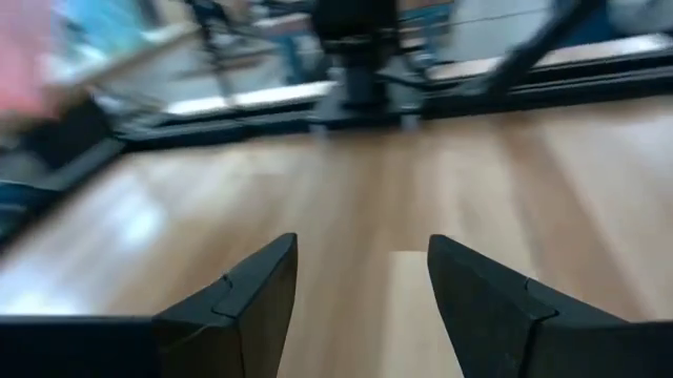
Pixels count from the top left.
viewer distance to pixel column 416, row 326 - 19.6cm
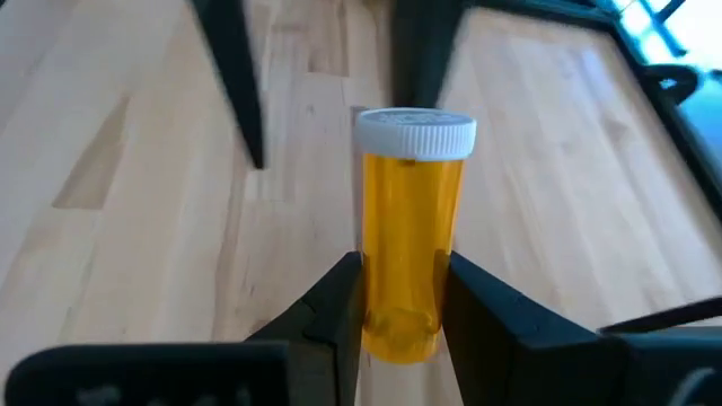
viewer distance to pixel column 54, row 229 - 23.7cm
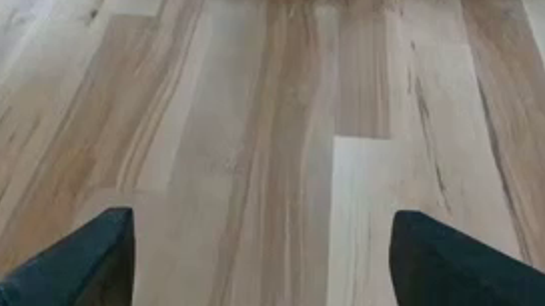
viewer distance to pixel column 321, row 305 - 31.1cm
